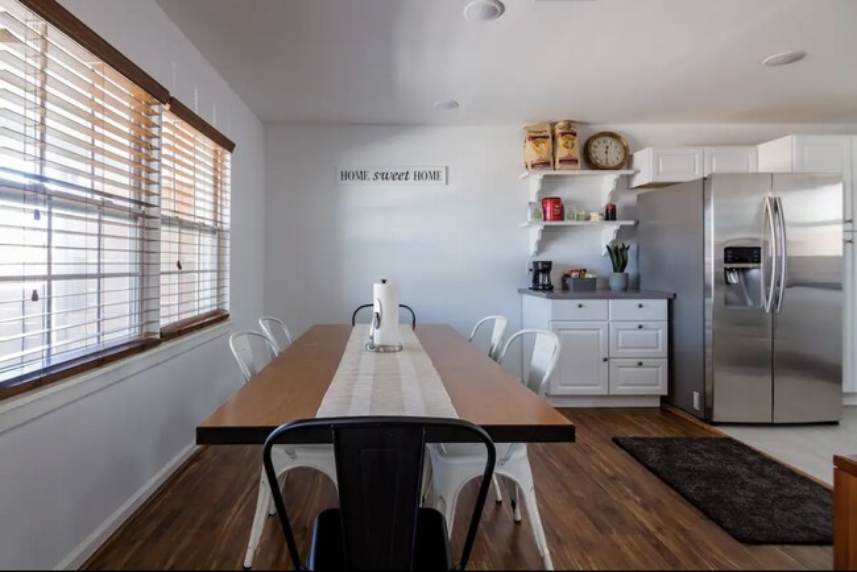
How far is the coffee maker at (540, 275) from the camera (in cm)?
413.7
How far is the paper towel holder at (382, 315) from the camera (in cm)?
213.9
